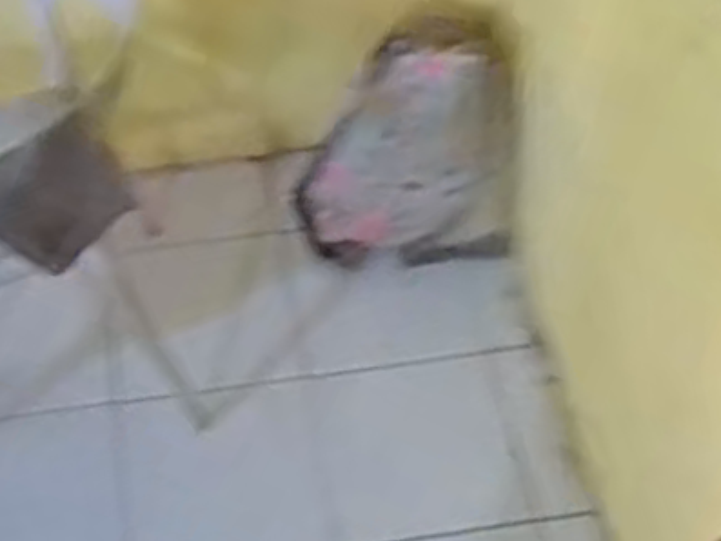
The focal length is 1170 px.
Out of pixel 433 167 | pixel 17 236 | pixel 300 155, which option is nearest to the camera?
pixel 17 236

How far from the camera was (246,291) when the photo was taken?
1.91 meters

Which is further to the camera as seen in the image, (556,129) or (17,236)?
(556,129)

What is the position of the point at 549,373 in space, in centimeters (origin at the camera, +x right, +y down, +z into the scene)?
(28.5, 15.6, 177.8)

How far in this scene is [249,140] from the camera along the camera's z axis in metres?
2.06

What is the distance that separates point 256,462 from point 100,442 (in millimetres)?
235

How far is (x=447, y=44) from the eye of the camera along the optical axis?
172.2cm

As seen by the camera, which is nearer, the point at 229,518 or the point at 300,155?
the point at 229,518

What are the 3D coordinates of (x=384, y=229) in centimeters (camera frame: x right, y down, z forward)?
(3.7, -6.5, 189.2)

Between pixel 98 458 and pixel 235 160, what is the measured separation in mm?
607

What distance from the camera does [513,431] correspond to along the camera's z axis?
1737 mm

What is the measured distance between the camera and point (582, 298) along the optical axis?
5.487 ft

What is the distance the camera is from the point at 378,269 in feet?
6.25

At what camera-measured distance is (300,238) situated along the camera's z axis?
193.3cm

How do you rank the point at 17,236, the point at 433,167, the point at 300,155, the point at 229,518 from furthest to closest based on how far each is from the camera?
the point at 300,155 > the point at 433,167 > the point at 229,518 > the point at 17,236

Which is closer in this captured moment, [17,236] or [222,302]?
[17,236]

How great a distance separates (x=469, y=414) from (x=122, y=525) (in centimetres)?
53.1

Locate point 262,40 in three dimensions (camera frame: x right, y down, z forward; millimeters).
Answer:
(-164, -381, 1961)

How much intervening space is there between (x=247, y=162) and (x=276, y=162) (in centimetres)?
5.1

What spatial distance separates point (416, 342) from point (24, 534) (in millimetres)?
650

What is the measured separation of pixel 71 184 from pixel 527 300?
0.83m

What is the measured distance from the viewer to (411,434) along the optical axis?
5.657ft

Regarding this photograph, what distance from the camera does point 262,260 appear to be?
6.359ft
